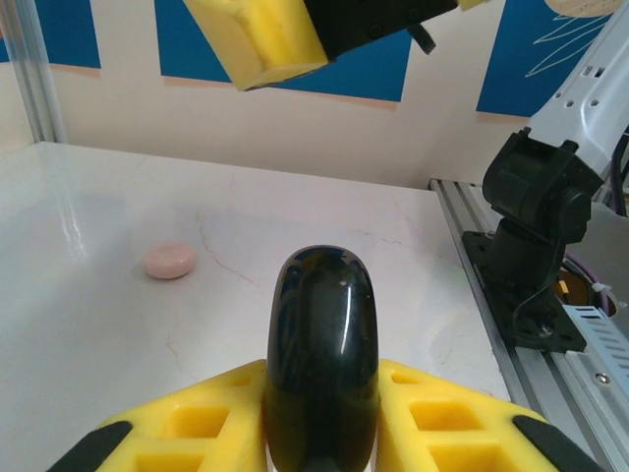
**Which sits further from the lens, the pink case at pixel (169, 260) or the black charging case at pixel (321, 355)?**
pink case

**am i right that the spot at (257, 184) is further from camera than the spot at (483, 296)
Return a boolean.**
true

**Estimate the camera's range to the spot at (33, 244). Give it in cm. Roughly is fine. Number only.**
41

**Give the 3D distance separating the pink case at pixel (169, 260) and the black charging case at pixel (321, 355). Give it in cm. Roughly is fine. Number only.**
34

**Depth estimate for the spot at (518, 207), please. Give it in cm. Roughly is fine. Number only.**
35

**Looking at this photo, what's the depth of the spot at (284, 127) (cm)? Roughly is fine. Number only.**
69

